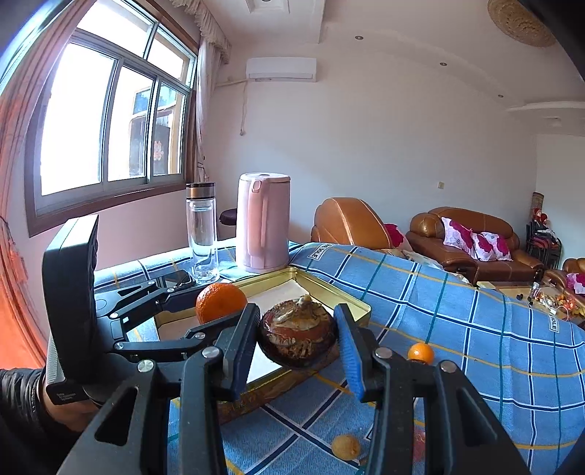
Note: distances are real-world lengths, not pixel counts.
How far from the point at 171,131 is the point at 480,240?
139.77 inches

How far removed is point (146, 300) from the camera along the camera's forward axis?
0.162 m

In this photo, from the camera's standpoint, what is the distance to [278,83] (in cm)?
204.8

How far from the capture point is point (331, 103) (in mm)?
2127

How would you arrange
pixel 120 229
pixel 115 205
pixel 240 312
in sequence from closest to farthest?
pixel 240 312, pixel 115 205, pixel 120 229

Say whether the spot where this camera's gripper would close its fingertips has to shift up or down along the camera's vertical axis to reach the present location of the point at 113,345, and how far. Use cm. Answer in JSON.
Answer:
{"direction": "down", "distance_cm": 2.8}

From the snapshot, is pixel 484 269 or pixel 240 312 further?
pixel 484 269

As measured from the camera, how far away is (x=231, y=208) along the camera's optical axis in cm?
258.7

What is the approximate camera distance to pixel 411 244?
7.431ft

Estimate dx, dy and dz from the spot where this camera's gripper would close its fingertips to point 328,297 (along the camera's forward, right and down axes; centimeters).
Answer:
(26.4, 5.9, 4.6)

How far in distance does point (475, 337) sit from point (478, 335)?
10mm

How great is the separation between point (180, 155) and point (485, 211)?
3.998m

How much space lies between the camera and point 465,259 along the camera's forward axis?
5.581 ft

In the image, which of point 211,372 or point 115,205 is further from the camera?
point 115,205

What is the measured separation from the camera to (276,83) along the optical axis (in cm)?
204.9

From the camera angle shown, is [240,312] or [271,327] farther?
[240,312]

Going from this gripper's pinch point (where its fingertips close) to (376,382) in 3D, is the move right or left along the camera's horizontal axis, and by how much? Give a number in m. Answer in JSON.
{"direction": "right", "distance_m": 0.026}

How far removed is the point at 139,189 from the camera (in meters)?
1.290

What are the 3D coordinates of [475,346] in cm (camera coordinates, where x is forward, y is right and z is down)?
(26.8, 31.2, 16.4)

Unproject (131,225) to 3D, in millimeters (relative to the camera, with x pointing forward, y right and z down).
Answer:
(1227, -1119, -175)

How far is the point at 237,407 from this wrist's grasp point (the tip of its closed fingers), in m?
0.145

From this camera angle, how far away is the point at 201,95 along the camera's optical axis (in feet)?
5.591

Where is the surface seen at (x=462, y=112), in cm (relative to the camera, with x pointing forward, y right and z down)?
(198.1, 229.9, -191.2)

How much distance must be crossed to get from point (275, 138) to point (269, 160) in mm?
272

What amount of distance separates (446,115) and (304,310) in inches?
130.34

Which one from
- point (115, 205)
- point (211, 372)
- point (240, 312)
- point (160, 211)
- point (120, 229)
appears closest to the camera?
point (211, 372)

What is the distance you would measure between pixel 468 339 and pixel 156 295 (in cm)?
46.0
